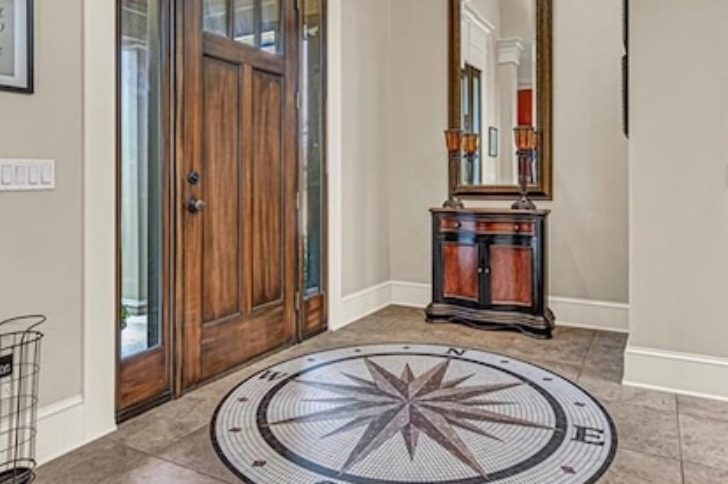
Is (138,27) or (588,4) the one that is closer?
(138,27)

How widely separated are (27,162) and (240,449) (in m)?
1.40

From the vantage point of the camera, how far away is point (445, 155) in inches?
182

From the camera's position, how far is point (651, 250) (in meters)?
2.91

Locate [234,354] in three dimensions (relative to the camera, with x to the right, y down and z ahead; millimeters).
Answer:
(-735, 635, 3256)

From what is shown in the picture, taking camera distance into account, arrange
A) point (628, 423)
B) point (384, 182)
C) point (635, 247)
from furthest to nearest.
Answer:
1. point (384, 182)
2. point (635, 247)
3. point (628, 423)

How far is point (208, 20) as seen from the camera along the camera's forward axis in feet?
9.63

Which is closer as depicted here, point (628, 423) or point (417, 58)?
point (628, 423)

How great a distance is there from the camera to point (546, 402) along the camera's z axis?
2.74 meters

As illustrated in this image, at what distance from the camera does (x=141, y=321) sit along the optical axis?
9.01ft

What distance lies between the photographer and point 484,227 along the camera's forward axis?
403 centimetres

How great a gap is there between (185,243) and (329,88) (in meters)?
1.72

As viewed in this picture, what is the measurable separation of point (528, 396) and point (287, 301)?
5.34ft

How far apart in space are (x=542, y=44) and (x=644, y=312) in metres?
2.25

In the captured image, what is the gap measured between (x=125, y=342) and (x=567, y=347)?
8.70ft

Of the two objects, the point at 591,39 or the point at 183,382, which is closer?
the point at 183,382

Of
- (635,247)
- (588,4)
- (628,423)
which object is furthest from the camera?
(588,4)

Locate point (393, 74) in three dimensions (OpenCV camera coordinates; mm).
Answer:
(259, -1479, 4793)

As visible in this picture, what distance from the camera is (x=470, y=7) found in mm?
4450

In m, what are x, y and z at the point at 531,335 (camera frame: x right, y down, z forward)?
(1.18, 0.65, 3.91)

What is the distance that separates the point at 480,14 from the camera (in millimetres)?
4417

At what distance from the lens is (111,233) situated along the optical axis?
2494 millimetres

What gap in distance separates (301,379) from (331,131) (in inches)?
71.7
